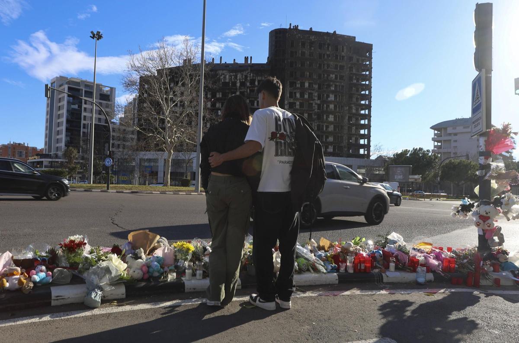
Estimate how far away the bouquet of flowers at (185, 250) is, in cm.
400.4
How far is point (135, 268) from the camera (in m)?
3.602
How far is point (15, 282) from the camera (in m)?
3.098
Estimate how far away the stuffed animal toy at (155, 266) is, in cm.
368.8
